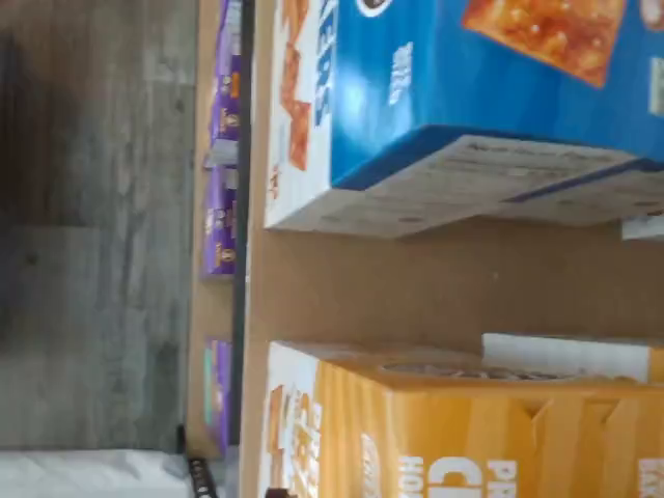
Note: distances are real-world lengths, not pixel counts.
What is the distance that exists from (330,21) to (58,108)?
0.901m

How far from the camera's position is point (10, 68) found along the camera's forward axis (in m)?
0.975

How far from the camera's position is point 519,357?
32.2 centimetres

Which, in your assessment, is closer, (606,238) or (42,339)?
(606,238)

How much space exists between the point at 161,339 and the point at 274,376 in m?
0.755

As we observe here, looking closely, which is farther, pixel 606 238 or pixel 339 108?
pixel 606 238

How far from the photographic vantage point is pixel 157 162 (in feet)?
3.361

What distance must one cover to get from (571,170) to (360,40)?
0.071 meters

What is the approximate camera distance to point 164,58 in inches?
40.92

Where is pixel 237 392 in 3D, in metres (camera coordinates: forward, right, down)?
(0.371, -0.061, 0.078)

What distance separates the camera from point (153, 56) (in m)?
1.035

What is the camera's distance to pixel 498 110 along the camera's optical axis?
132 millimetres

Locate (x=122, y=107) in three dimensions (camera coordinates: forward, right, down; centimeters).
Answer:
(101.6, -35.2, -24.7)

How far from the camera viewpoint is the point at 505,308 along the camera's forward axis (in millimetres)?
369

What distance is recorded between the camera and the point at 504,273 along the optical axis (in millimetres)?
370

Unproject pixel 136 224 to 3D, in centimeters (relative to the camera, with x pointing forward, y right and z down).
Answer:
(100.9, -32.8, -5.7)

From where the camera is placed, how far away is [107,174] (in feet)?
3.287

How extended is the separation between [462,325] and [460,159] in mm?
215

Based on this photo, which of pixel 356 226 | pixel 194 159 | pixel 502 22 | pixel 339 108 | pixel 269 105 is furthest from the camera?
pixel 194 159

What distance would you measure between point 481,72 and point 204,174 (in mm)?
874

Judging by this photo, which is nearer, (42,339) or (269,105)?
(269,105)

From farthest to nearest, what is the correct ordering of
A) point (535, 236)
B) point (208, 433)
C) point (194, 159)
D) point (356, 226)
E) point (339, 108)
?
point (194, 159) → point (208, 433) → point (535, 236) → point (356, 226) → point (339, 108)

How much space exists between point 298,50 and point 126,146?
82.1 centimetres
